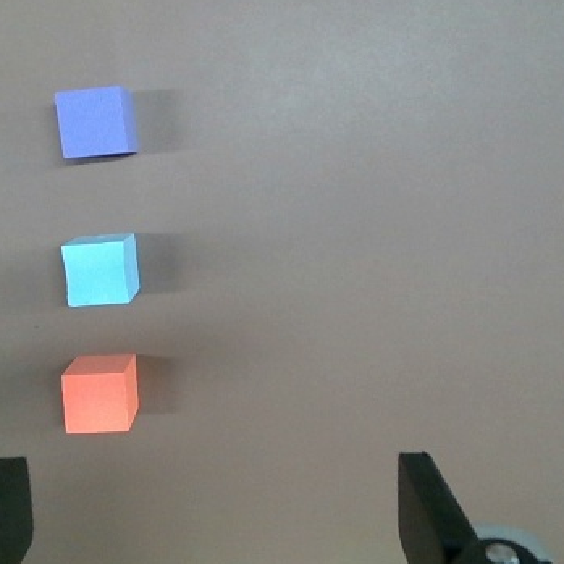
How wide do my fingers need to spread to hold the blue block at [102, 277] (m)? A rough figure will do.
about 0.07 meters
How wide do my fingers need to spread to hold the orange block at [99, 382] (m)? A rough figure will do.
about 0.07 meters
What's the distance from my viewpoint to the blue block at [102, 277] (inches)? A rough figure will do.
about 23 inches
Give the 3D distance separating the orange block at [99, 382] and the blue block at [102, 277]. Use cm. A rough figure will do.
about 10 centimeters
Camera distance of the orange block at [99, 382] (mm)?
about 599 millimeters
